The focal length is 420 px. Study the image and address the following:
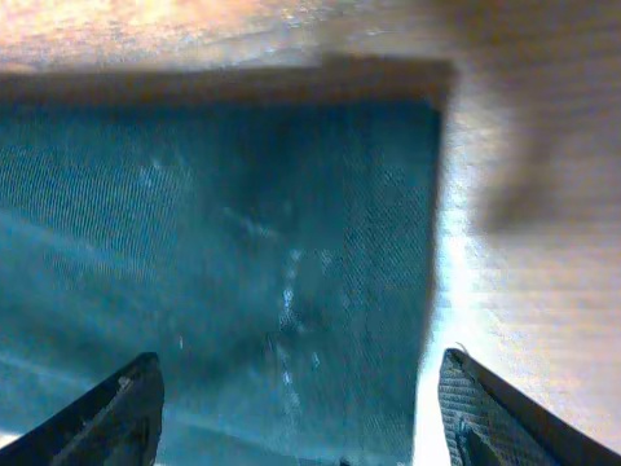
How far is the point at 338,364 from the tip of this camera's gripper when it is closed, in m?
0.053

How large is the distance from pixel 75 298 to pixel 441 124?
0.484 feet

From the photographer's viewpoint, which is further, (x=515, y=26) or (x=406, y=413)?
(x=406, y=413)

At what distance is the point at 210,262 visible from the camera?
13.9cm

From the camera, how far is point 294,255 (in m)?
0.130

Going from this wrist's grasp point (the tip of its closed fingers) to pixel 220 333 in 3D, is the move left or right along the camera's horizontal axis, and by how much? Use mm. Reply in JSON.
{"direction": "left", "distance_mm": 30}

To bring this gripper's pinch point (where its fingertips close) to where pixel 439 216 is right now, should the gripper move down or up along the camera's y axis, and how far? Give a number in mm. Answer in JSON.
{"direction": "up", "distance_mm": 39}

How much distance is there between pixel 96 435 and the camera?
2.52 inches

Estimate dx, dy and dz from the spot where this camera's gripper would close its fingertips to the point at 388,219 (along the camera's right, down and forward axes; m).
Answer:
(0.025, -0.038, 0.024)

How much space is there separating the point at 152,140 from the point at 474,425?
0.363 ft

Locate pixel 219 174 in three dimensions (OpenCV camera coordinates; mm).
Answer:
(-27, -18, 124)

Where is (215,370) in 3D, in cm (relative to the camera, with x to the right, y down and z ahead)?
(-3.6, 5.3, 16.0)

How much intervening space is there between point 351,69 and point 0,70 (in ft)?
0.358

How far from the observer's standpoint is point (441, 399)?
9.7 cm

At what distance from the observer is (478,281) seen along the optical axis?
12.2cm

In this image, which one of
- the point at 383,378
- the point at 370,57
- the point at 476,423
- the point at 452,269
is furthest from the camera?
the point at 383,378

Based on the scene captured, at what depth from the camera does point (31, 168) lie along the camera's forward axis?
0.136m

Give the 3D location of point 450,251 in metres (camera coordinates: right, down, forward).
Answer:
(0.040, 0.005, 0.120)

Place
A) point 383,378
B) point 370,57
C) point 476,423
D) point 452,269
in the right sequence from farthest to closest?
point 383,378
point 452,269
point 370,57
point 476,423

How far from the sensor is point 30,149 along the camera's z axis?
5.27 inches

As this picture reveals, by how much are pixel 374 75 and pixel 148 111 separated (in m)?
0.066

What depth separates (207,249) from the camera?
137mm

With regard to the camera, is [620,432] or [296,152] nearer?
[296,152]

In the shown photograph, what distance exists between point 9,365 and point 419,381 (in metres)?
0.187

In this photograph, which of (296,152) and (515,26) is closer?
(515,26)

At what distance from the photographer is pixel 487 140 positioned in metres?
0.103

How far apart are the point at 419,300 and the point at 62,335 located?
0.148m
